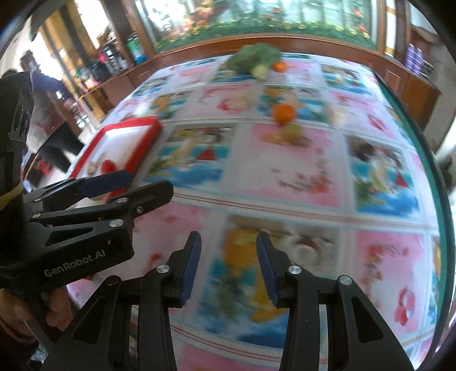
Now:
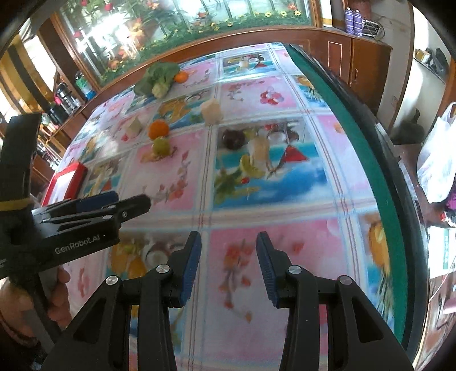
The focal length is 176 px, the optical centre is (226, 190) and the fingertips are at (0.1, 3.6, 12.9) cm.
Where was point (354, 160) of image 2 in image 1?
[430, 196]
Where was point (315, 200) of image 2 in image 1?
[413, 219]
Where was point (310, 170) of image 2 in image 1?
[410, 196]
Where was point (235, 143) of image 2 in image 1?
[365, 156]
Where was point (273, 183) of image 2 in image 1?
[392, 200]
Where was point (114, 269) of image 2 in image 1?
[230, 262]
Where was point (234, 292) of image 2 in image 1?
[372, 284]
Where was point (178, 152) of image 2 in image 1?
[311, 145]
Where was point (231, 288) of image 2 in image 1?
[370, 281]
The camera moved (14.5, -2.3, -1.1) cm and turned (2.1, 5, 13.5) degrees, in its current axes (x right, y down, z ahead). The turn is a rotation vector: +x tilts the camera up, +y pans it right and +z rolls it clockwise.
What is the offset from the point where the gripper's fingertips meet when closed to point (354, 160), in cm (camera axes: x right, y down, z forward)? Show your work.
In image 1: (430, 196)
Lens distortion: too large to triangulate
Depth ≈ 16.0 cm
Right of the camera ≈ 14.7 cm
Down from the camera ≈ -3.4 cm
From the fingertips = (right, down, depth) - fingertips = (14.7, -3.4, 16.0) - (0.1, 3.6, 12.9) = (14.6, -7.0, 3.1) cm
Would closing now pinch that exact spot? no
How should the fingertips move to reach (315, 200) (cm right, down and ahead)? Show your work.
In image 1: (413, 219)
Lens distortion: too large to triangulate
Depth ≈ 15.3 cm
Right of the camera ≈ 8.5 cm
Down from the camera ≈ 1.0 cm
From the fingertips = (right, down, depth) - fingertips = (8.5, 1.0, 15.3) - (0.1, 3.6, 12.9) = (8.4, -2.6, 2.4) cm
Would closing now pinch that exact spot? no
